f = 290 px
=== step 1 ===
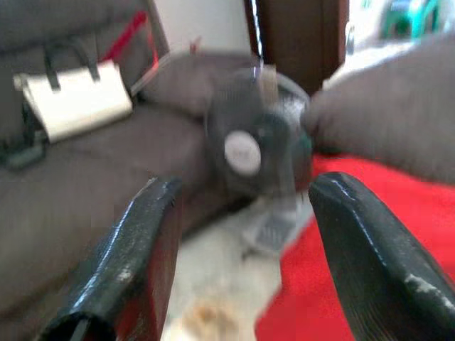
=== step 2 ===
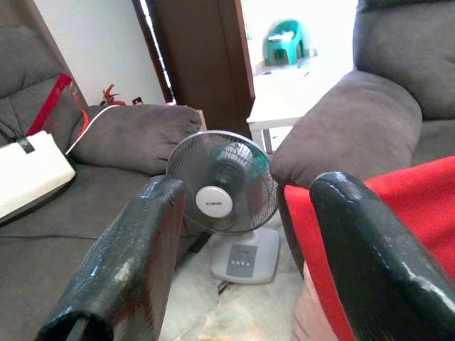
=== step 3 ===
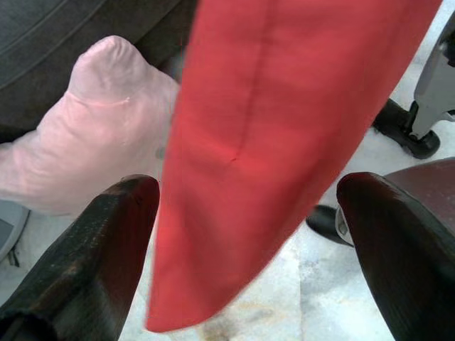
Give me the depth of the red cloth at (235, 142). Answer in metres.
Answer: 0.100
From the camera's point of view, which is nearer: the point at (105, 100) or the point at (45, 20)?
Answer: point at (45, 20)
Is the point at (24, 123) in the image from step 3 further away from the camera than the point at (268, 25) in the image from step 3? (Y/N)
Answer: Y
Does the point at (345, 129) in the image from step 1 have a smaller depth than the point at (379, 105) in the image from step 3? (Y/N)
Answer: N
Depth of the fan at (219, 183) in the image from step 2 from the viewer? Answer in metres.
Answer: 0.807
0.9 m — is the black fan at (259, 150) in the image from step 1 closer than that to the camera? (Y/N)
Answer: Y
